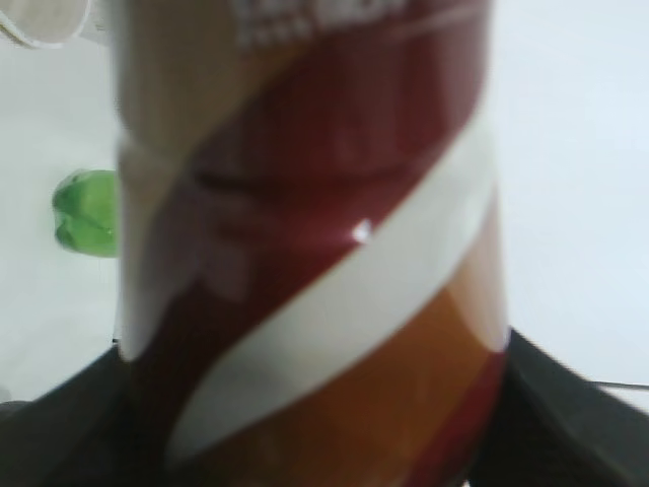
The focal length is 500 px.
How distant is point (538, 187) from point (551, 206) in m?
0.029

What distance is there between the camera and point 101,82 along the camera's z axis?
398mm

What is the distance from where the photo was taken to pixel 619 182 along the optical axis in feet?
1.835

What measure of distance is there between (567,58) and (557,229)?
190 mm

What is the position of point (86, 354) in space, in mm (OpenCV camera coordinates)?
(-189, 102, 395)

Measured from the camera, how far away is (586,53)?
1.649 feet

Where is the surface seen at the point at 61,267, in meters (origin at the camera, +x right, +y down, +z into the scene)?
(-0.191, 0.030, 0.361)

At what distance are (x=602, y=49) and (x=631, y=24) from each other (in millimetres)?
36

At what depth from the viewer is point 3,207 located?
0.309m

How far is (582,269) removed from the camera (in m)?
0.597

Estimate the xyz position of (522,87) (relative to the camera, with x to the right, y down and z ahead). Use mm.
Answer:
(202, -142, 518)

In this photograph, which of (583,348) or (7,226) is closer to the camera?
(7,226)

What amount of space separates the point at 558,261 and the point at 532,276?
3.4 cm

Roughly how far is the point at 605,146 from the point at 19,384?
578mm

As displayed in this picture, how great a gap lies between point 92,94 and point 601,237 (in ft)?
1.790

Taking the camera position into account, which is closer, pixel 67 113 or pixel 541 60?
pixel 67 113

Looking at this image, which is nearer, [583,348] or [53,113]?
[53,113]

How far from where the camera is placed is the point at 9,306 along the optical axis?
31.6 centimetres

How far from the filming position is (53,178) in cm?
35.1

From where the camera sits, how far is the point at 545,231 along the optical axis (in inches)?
22.83

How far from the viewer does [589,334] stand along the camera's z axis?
0.619 metres
